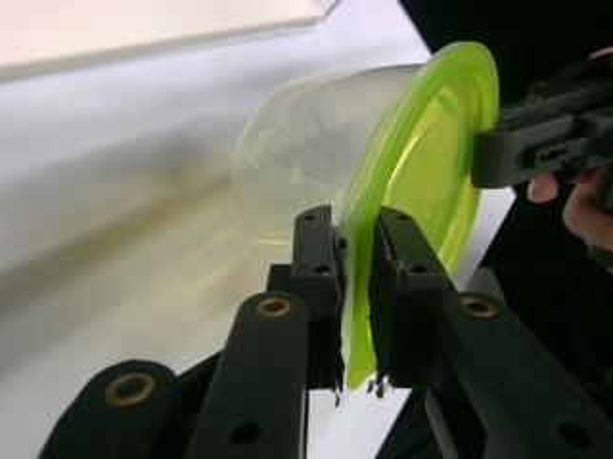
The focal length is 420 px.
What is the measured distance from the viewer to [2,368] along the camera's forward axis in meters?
0.142

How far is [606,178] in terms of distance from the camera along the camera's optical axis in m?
0.188

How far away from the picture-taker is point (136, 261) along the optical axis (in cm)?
18.4

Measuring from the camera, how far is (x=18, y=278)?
154mm

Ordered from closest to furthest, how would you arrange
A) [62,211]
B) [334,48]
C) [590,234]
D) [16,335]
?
[16,335], [62,211], [590,234], [334,48]

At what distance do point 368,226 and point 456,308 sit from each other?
3.6 cm

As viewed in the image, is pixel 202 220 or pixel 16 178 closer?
pixel 16 178

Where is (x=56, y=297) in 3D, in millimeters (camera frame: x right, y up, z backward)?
(-96, -26, -160)

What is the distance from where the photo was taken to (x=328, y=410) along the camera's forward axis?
0.720ft

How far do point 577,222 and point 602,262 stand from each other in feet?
0.096

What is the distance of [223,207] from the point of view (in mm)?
223

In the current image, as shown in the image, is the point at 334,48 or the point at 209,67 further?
the point at 334,48

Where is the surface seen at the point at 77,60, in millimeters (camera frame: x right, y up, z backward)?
(-104, 77, -189)

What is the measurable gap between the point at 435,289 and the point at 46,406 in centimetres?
14.5

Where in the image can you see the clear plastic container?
(309,163)

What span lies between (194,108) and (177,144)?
2.9 centimetres

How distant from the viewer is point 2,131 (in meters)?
0.168

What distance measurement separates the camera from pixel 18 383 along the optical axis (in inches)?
5.65
